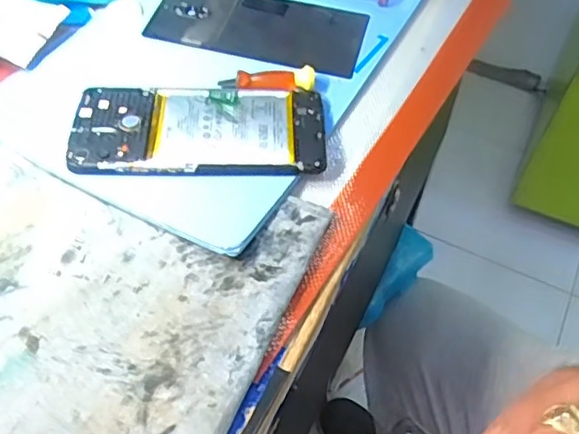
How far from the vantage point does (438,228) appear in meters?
1.312

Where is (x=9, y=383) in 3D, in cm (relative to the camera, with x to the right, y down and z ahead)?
(-14.2, 8.5, 30.4)

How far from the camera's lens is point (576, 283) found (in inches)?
48.48

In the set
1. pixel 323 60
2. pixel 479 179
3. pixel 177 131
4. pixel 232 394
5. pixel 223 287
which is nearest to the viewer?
pixel 232 394

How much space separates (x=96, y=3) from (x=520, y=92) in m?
1.328

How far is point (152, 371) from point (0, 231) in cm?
13.0

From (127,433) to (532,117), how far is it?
143.4 cm

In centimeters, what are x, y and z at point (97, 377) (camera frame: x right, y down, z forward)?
(-9.8, 8.2, 30.5)

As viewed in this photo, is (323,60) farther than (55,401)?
Yes

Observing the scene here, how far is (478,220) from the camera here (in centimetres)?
131.6

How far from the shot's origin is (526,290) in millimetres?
1252

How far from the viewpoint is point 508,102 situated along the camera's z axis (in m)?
1.511

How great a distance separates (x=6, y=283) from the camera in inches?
13.16

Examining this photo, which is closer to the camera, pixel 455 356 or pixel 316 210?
pixel 316 210

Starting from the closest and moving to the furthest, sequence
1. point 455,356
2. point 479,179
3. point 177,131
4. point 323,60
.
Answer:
point 177,131, point 323,60, point 455,356, point 479,179

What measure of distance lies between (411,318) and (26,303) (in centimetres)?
37.7

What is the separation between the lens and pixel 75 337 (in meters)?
0.317

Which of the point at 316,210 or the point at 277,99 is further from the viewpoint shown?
the point at 277,99

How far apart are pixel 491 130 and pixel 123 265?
4.217ft

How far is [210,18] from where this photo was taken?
1.485 feet

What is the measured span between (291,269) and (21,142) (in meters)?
0.191

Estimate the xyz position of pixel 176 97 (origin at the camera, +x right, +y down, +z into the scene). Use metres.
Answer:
(-0.075, -0.080, 0.395)

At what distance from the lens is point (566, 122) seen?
108.3cm
